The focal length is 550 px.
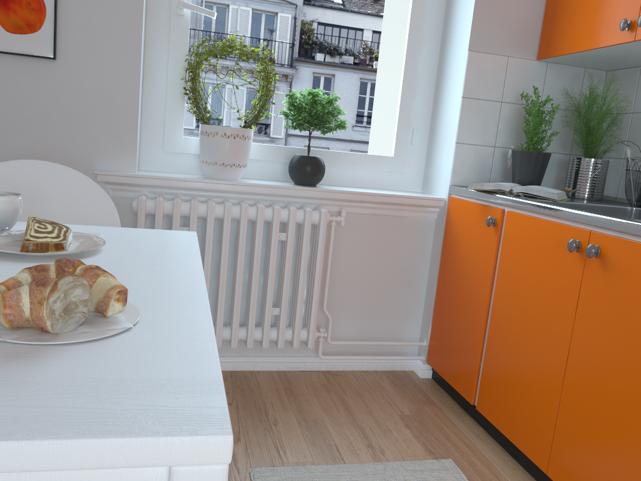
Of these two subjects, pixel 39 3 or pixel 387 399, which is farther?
pixel 387 399

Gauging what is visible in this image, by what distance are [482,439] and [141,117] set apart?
181 cm

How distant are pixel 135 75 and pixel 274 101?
1.93 feet

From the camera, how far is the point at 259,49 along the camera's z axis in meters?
2.19

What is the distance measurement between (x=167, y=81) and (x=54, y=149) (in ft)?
1.72

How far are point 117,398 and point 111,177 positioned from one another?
1.77 m

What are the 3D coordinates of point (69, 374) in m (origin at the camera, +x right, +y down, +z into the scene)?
(-0.20, 0.12, 0.47)

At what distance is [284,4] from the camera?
2320 millimetres

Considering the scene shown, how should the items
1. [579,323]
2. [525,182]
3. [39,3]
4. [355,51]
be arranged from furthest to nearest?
[355,51] > [525,182] > [39,3] > [579,323]

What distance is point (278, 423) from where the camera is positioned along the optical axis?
6.42ft

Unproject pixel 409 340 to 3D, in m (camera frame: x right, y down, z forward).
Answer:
(0.48, 0.49, 2.54)

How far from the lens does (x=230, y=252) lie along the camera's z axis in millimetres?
2286

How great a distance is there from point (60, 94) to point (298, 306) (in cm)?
121

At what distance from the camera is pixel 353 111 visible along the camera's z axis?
2466 millimetres

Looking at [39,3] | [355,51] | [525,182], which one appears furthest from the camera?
[355,51]

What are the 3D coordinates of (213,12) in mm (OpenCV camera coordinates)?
(-362, -884, 2210)

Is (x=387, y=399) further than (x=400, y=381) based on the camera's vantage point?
No

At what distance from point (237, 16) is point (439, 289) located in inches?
56.2

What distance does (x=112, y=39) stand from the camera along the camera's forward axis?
2046 mm

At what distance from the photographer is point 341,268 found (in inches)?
94.6

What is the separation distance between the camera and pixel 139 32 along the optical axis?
81.2 inches

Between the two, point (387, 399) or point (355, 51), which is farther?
point (355, 51)

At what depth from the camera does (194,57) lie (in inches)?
83.9
